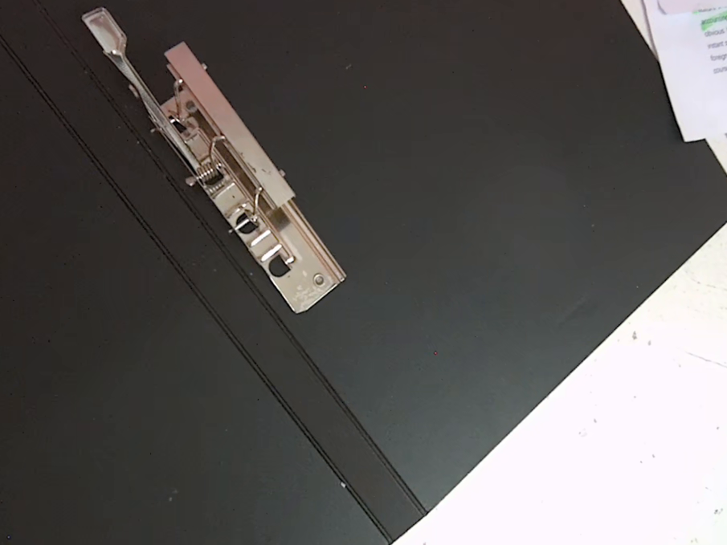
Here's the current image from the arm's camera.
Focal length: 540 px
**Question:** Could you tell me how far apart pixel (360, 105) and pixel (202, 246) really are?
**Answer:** 4 in

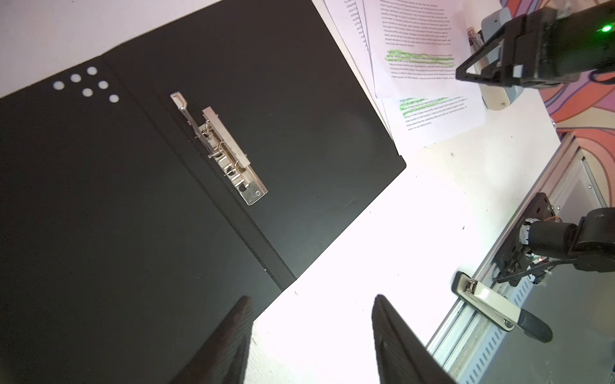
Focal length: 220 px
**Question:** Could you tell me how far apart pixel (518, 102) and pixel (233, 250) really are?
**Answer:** 24 in

